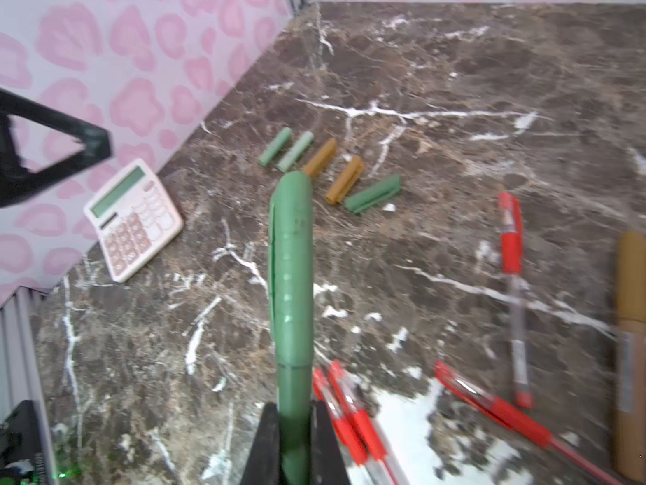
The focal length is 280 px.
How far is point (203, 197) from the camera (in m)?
0.395
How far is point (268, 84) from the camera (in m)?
0.455
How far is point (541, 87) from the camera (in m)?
0.267
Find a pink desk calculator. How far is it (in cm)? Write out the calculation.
Location: (135, 217)
Edges: (100, 245), (165, 188)
Span in pixels = √((165 - 100)² + (245 - 188)²) = 86 px
True span ≈ 12.2 cm
Distance = focal length · true span / span in pixels = 280 · 12.2 / 86 = 39.7 cm
